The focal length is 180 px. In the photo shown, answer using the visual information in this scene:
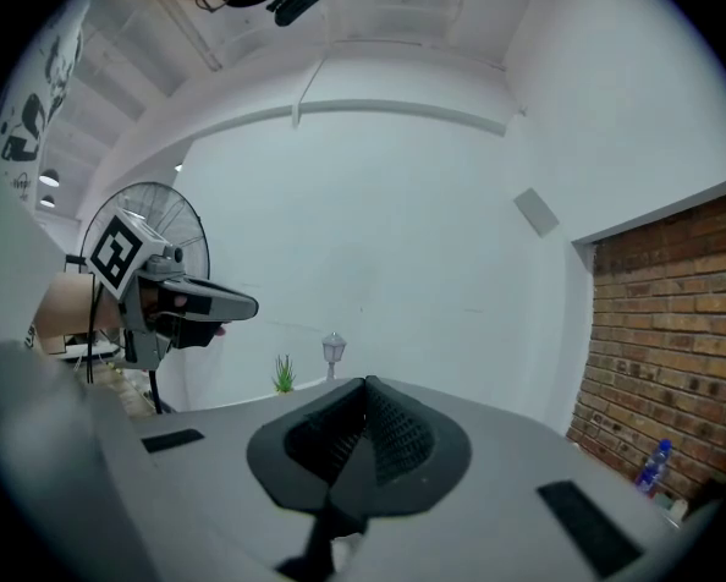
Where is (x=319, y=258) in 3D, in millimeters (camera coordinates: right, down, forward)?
(-206, -153, 850)

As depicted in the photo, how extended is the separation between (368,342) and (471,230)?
0.730 m

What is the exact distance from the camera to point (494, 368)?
29.91 inches

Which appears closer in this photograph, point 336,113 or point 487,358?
point 487,358

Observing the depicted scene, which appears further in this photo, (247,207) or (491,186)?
(247,207)

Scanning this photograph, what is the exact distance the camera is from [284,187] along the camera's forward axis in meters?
0.888

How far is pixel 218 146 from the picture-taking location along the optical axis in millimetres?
965

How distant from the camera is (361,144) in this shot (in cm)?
86.5

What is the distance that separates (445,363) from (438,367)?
0.038 meters

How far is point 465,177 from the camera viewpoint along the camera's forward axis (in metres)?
0.813

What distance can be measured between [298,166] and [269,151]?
0.963 feet

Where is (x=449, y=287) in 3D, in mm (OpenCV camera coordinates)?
(393, -12, 795)

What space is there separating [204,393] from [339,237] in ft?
4.191

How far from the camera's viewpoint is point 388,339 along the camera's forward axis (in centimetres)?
80.4

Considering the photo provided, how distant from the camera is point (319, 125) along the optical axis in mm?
896

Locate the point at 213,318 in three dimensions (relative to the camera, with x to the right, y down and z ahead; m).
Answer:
(-0.192, 0.037, 0.198)

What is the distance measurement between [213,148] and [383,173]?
54.49 inches

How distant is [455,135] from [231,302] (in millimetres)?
1345

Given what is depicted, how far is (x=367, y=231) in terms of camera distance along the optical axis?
83.7cm

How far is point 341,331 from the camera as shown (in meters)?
0.824

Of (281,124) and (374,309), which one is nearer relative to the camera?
(374,309)
